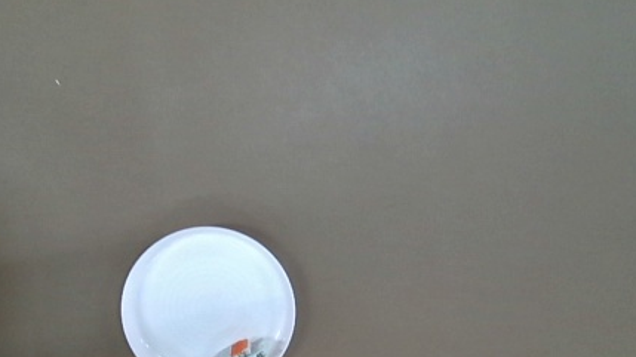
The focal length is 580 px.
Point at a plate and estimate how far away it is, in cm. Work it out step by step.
Pixel: (208, 297)
Endpoints: (122, 311), (294, 311)
Size in pixels = 294 - 122 = 172 px
True size ≈ 18.3 cm
Distance = focal length × true size / size in pixels = 580 × 18.3 / 172 = 61.7 cm
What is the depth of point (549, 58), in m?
0.58
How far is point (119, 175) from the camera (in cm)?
59.6
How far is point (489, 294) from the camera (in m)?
0.63
